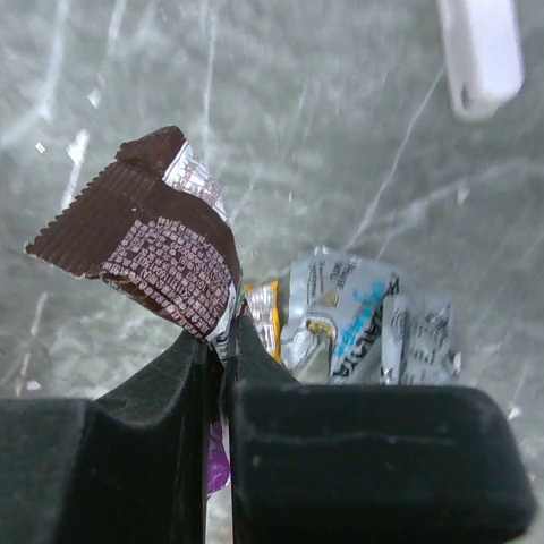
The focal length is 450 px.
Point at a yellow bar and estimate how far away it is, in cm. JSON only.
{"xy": [263, 312], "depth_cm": 28.1}
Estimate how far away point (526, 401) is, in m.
0.291
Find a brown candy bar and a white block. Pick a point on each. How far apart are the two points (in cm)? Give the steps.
Brown candy bar: at (156, 251), depth ≈ 11.3 cm
White block: at (484, 51), depth ≈ 26.3 cm
Difference in the image plane ≈ 20.7 cm
Depth difference = 26.3 − 11.3 = 15.0 cm
Distance = √(difference in the image plane² + depth difference²) = √(20.7² + 15.0²) = 25.6 cm
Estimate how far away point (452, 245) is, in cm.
29.6
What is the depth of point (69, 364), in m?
0.299
